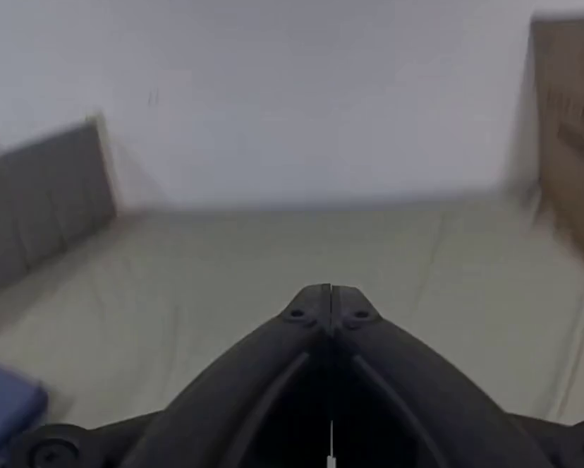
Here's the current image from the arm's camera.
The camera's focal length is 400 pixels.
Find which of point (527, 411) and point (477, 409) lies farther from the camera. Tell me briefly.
Point (527, 411) lies farther out.
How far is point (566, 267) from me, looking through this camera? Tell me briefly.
About 700 mm.
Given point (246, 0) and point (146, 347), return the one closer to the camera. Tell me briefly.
Should be point (146, 347).
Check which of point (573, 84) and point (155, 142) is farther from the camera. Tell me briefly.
Point (155, 142) is more distant.
